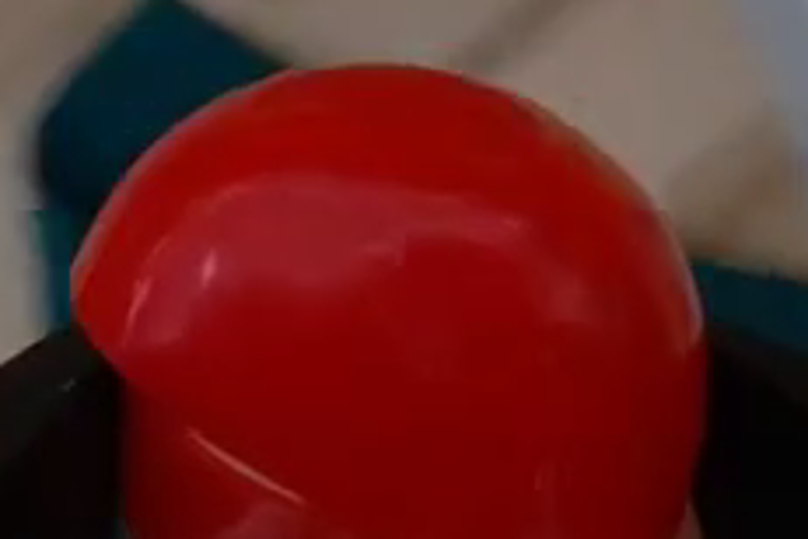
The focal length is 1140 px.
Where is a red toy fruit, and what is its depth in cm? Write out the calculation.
Pixel: (390, 302)
Endpoints: (127, 460), (697, 317)
Apparent size = √((697 − 127)² + (460 − 317)²) = 588 px
Actual size ≈ 4.6 cm
Distance from the camera = focal length × actual size / apparent size = 1140 × 4.6 / 588 = 8.9 cm
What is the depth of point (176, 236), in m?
0.09
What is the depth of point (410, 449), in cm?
8.4
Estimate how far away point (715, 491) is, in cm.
9.7
